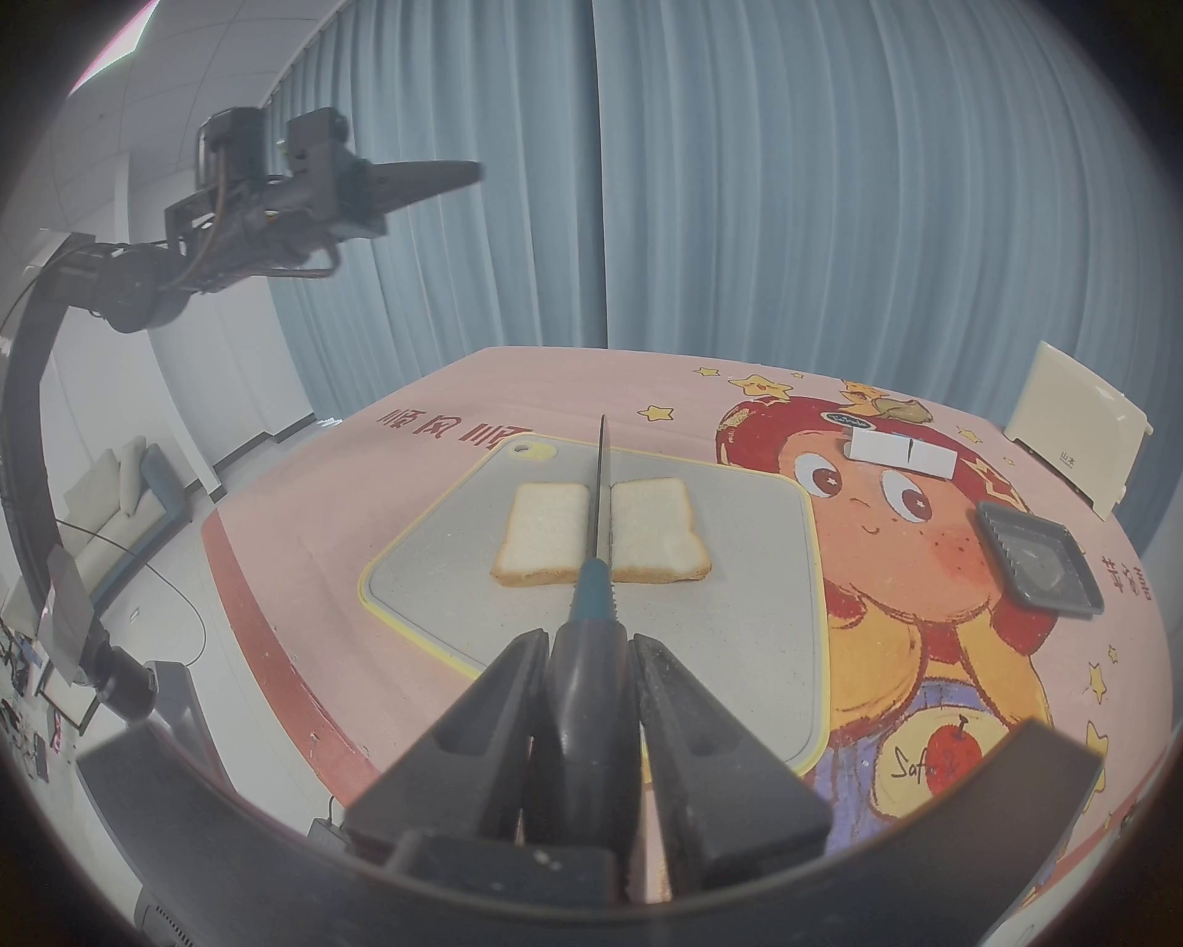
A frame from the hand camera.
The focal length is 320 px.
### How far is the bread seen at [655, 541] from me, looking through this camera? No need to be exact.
Estimated at 17 cm.

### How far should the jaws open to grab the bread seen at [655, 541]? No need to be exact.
Close to 5 cm.

